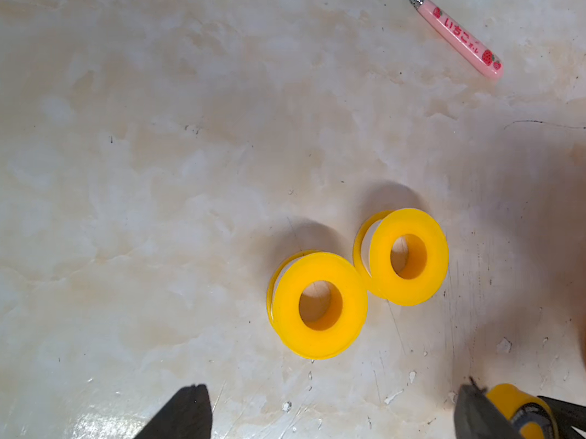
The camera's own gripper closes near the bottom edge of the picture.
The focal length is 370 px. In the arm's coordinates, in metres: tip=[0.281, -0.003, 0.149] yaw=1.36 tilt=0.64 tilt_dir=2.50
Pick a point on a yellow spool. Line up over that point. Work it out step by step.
Yellow spool: pixel (409, 286)
Spot straight below the gripper: (257, 315)
Gap right in the picture ≈ 0.090 m
Gap up in the picture ≈ 0.016 m
Picture right, in the arm's axes = (cos(yaw), sin(yaw)) = (cos(1.36), sin(1.36)) = (0.209, 0.978)
Picture up, in the arm's axes = (-sin(yaw), cos(yaw)) = (-0.978, 0.209)
Move = gap right · picture right + gap up · picture up = 0.090 · (0.209, 0.978) + 0.016 · (-0.978, 0.209) = (0.003, 0.091) m
Goal = tip + move = (0.281, -0.003) + (0.003, 0.091) = (0.284, 0.088) m
Length of the move = √(0.003² + 0.091²) = 0.091 m
Lined up to begin with (within 0.02 m)? 0.091 ≥ 0.02, so no
